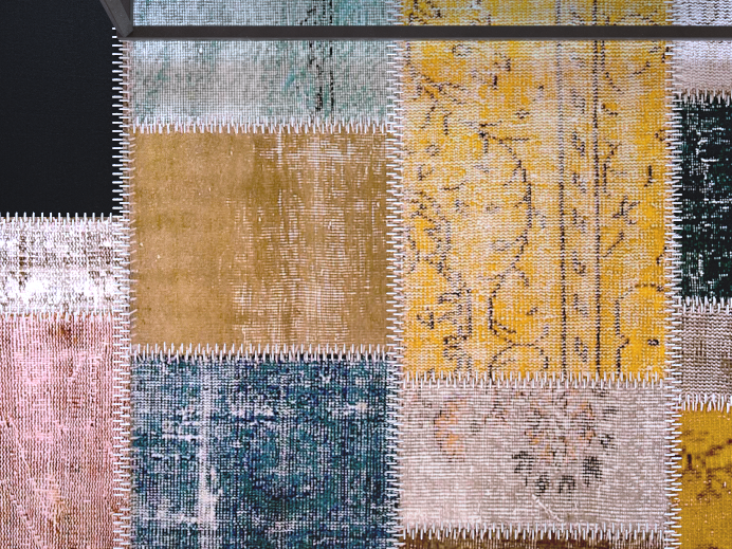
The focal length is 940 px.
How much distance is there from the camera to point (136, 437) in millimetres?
1038

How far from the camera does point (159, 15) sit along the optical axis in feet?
3.32

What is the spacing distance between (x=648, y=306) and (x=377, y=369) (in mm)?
304

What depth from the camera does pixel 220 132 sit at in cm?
102

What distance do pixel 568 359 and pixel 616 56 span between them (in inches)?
13.1

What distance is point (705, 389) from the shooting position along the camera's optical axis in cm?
102

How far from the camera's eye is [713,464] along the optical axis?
1.02 metres

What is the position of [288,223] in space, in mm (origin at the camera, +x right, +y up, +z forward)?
(-84, 55, 1020)

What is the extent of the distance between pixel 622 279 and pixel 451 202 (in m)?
0.20

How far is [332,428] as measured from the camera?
1.03m

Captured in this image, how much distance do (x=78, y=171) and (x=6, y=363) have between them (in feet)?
0.73

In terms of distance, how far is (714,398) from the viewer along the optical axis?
3.34ft

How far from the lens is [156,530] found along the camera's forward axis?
41.1 inches

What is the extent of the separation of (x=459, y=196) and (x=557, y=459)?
31cm

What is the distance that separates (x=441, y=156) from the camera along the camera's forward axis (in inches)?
39.8

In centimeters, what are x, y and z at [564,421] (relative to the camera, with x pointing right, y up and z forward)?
(22, -16, 102)

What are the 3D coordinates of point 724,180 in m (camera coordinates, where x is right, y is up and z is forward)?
(0.39, 0.10, 1.00)

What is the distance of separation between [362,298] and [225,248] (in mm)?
158
